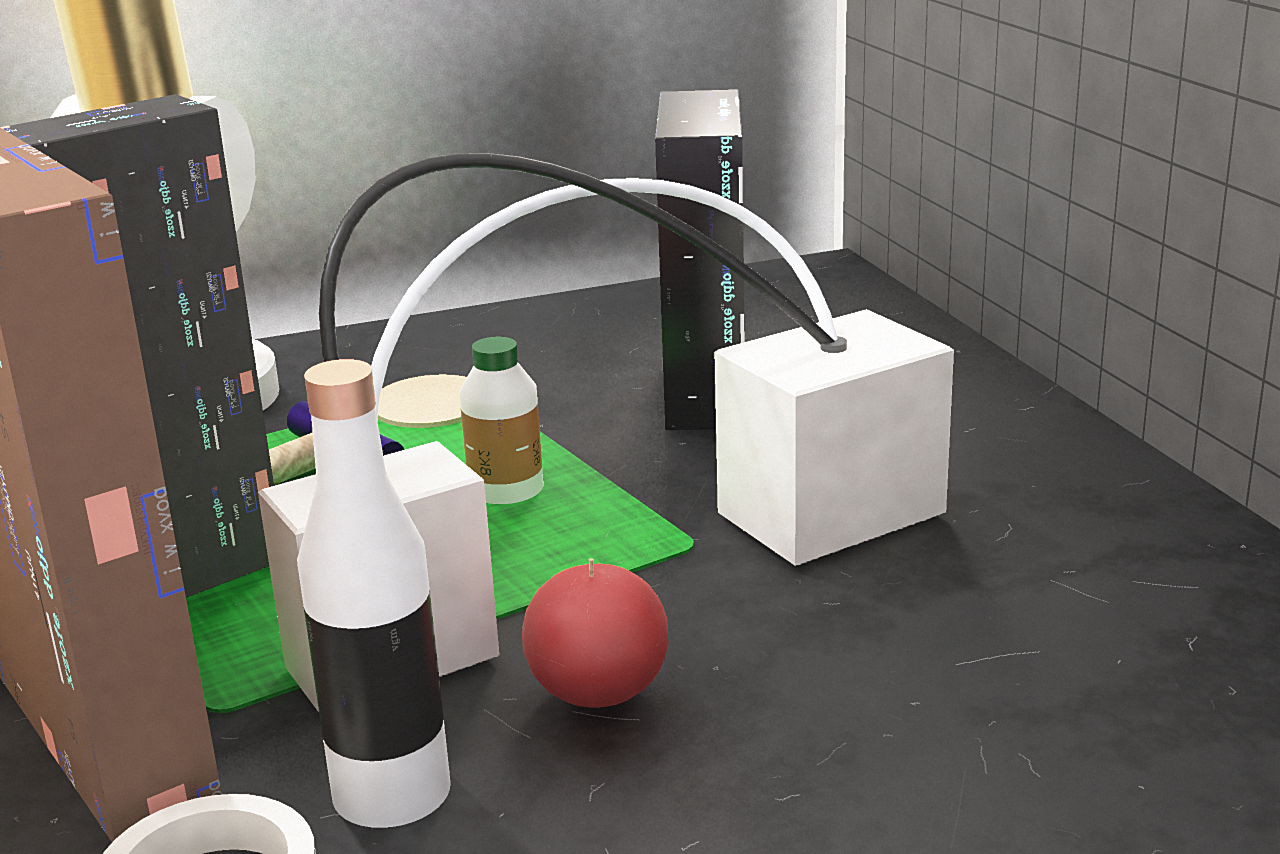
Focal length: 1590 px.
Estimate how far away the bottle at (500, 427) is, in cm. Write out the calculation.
Physical size ≈ 11.4 cm
Edge pixels: (493, 337), (506, 503)
Apparent size = sqrt((506 - 493)^2 + (503 - 337)^2) = 167 px
Distance from the camera = focal length * physical size / apparent size = 1590 * 11.4 / 167 = 108.5 cm
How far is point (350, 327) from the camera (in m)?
1.42
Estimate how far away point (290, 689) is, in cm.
89.6
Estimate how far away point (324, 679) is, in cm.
75.7
